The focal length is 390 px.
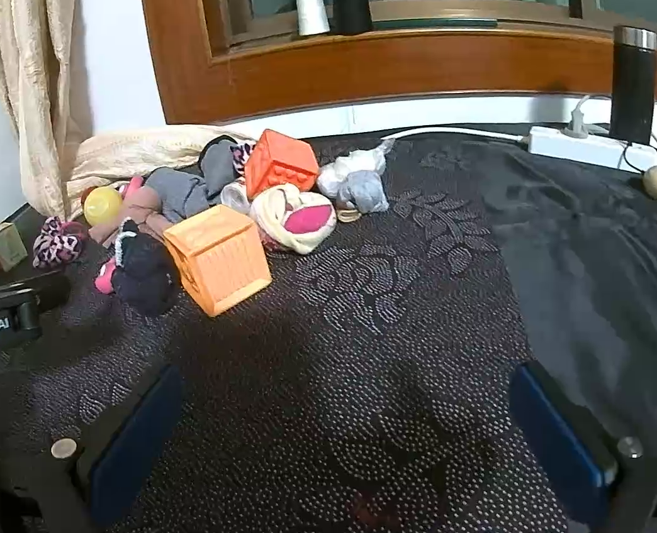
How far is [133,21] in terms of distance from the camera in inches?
20.41

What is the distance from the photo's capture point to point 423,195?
37.0 cm

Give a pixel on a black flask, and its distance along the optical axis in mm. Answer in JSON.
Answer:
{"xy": [634, 88], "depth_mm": 345}

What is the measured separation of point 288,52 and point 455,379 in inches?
21.66

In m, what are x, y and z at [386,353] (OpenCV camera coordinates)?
(0.032, 0.048, 0.209)

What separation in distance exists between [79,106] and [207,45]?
30.8 centimetres

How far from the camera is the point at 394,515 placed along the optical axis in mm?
132

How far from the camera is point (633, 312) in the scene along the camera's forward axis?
0.628ft

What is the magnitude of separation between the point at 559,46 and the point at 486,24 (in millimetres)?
135

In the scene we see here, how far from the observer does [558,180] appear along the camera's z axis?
1.188 feet

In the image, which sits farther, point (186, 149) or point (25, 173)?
point (186, 149)

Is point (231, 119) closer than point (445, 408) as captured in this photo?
No

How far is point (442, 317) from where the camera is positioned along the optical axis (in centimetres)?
22.5

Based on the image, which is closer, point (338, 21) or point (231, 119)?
point (338, 21)

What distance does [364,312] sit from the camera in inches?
9.49

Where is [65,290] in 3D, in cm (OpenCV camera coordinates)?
(-14.8, 1.5, 18.1)

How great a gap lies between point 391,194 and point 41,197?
0.490 meters

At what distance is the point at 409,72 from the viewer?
55.0 centimetres
